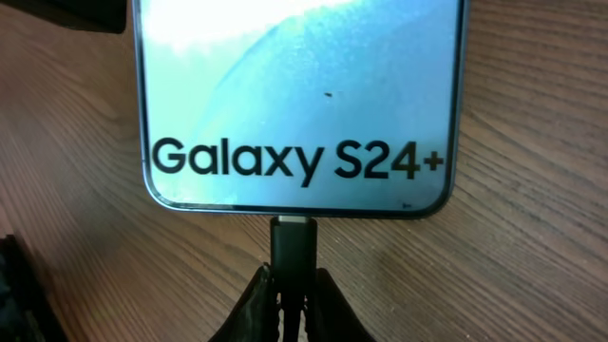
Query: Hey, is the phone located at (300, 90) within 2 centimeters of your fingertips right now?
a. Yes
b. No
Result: b.
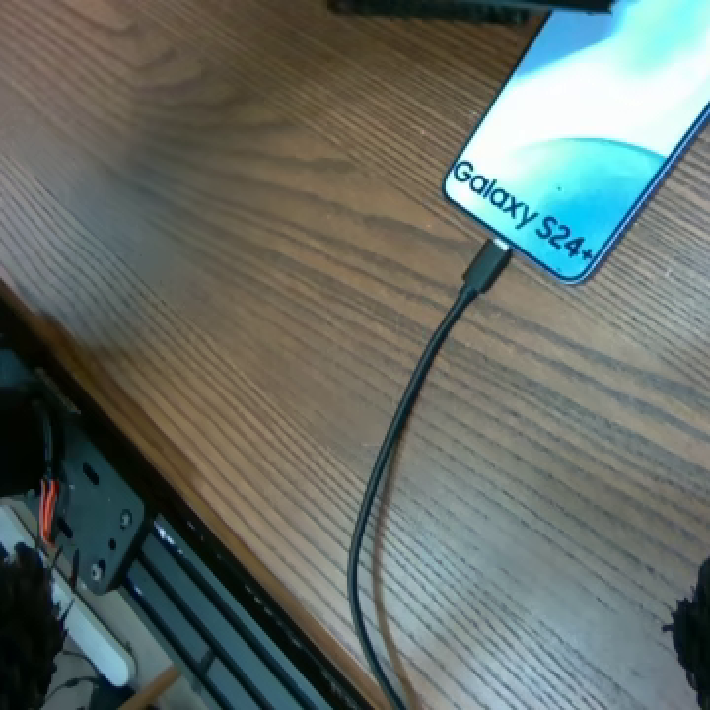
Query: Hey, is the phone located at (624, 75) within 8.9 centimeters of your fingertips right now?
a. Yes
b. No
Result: b.
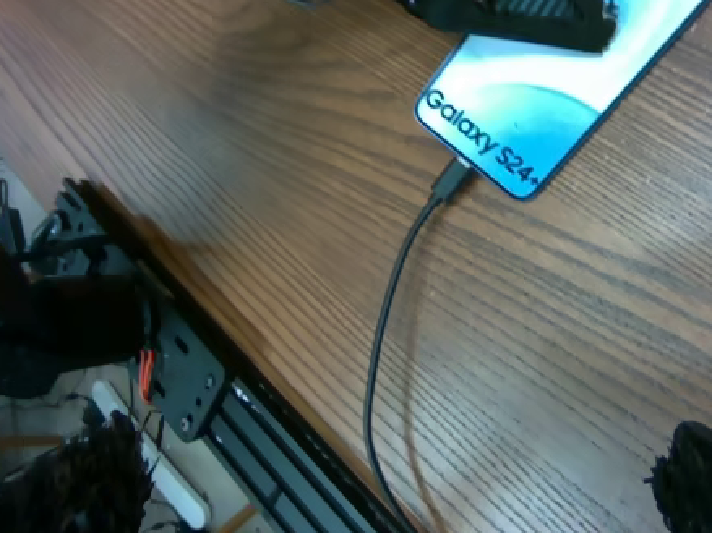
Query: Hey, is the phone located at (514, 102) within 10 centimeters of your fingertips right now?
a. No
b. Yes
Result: a.
